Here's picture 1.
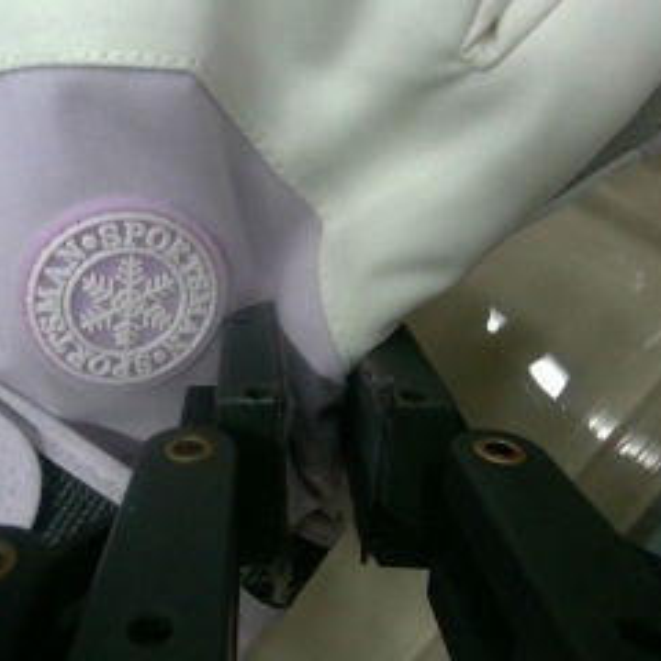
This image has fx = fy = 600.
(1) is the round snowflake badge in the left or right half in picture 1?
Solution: left
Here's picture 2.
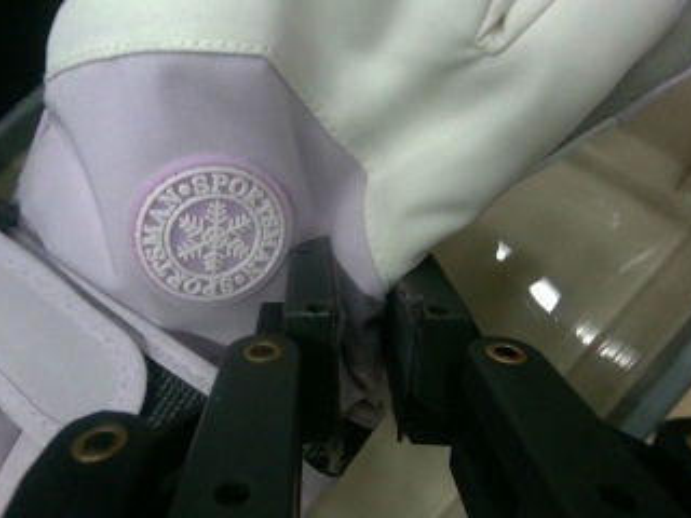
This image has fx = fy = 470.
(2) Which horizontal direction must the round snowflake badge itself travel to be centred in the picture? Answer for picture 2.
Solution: right
